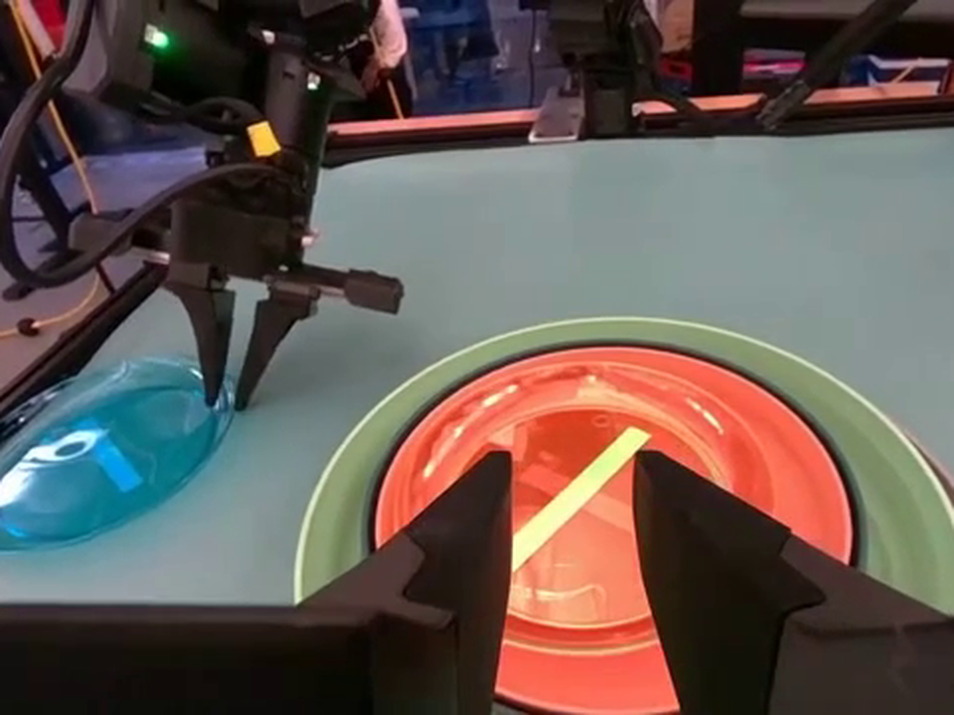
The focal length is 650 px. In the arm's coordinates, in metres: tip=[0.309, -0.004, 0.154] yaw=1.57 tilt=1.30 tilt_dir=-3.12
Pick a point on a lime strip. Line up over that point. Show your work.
Lime strip: at (579, 489)
Spot straight below the gripper: below the picture
Gap right in the picture ≈ 0.008 m
Gap up in the picture ≈ 0.125 m
Picture right, in the arm's axes = (cos(yaw), sin(yaw)) = (cos(1.57), sin(1.57)) = (0.001, 1.000)
Picture up, in the arm's axes = (-sin(yaw), cos(yaw)) = (-1.000, 0.001)
Move = gap right × picture right + gap up × picture up = 0.008 × (0.001, 1.000) + 0.125 × (-1.000, 0.001) = (-0.125, 0.008) m
Target = tip + move = (0.309, -0.004) + (-0.125, 0.008) = (0.184, 0.004) m
Distance to move = √((-0.125)² + 0.008²) = 0.125 m
Lined up already (within 0.02 m)? 0.125 ≥ 0.02, so no
